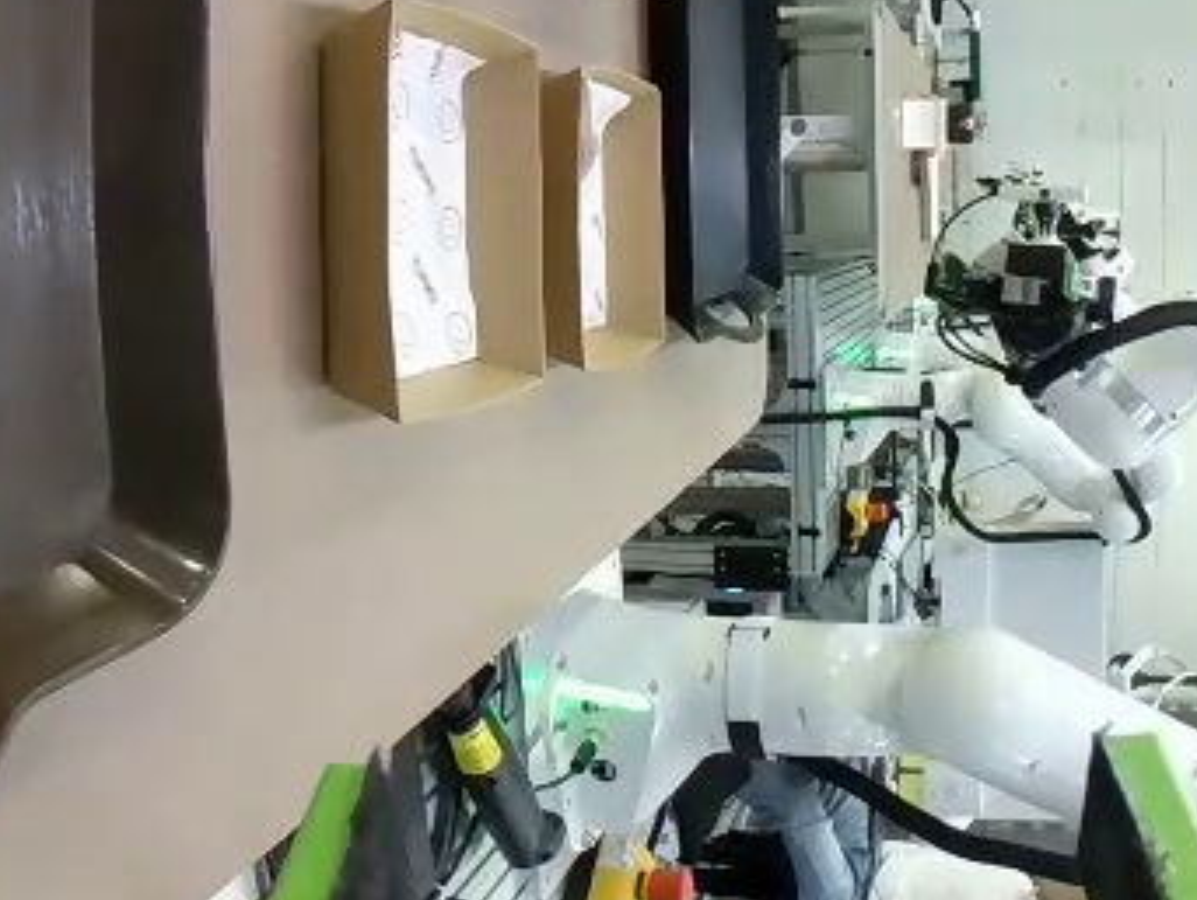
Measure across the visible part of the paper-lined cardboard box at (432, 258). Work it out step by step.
Actual size ≈ 15.8 cm
Endpoints: (429, 8), (435, 414)
Apparent size = √((435 − 429)² + (414 − 8)²) = 406 px
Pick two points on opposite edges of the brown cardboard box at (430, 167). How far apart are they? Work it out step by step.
Actual size ≈ 15.7 cm
Endpoints: (426, 4), (436, 413)
Apparent size = √((436 − 426)² + (413 − 4)²) = 409 px
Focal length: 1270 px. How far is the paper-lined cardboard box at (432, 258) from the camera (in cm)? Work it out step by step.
Depth = focal length × actual size / apparent size = 1270 × 15.8 / 406 = 49.4 cm
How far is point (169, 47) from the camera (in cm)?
29.8
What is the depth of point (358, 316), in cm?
41.3
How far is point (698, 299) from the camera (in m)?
0.86
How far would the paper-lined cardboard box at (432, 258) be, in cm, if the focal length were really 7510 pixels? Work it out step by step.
Depth = focal length × actual size / apparent size = 7510 × 15.8 / 406 = 292.3 cm
